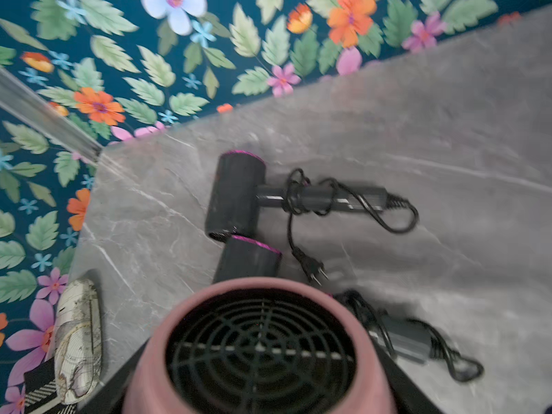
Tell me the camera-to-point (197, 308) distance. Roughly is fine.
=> Approximately 8 centimeters.
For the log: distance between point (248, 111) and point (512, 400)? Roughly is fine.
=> Approximately 50 centimeters.
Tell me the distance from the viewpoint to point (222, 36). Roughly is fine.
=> Approximately 37 centimeters.
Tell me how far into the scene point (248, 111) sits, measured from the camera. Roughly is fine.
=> Approximately 45 centimeters.
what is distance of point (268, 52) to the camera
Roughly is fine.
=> Approximately 40 centimeters.
